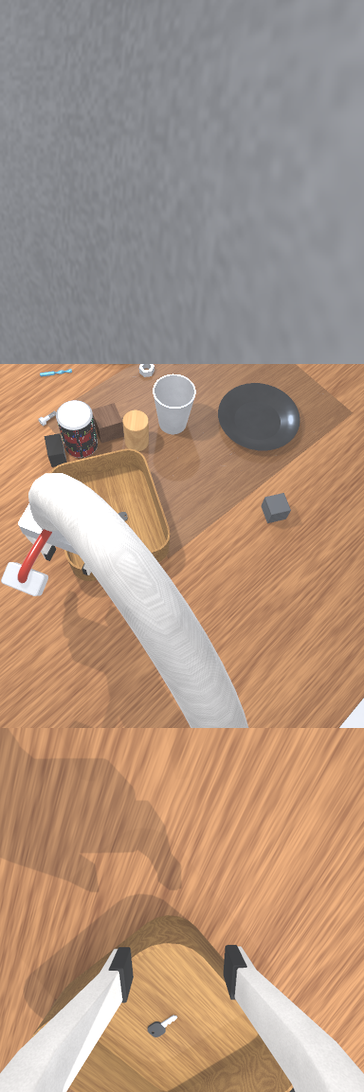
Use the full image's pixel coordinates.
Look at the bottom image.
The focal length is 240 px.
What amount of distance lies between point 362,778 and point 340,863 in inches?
3.12

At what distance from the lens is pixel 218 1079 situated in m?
0.33

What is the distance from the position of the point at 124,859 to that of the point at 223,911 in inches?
4.71

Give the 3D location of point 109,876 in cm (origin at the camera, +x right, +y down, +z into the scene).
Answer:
(-7.5, -3.5, 24.5)

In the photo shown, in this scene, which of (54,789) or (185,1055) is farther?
(185,1055)

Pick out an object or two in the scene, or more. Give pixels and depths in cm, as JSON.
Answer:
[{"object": "key", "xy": [160, 1027], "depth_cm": 30.5}, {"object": "bin", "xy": [189, 1042], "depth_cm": 32.0}]

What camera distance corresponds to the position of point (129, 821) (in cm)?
22.8

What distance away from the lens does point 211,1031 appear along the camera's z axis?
315 mm

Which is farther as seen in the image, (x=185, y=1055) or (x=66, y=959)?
(x=185, y=1055)

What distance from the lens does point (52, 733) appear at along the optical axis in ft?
0.67

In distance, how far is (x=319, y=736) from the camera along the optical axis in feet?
0.69

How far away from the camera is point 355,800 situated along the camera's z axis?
9.03 inches

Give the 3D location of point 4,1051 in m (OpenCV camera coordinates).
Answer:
(-0.239, 0.190, 0.318)

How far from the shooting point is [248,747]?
0.21 m

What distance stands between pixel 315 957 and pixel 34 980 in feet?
1.12

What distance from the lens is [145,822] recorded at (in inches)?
9.03

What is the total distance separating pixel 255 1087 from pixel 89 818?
36.0 cm
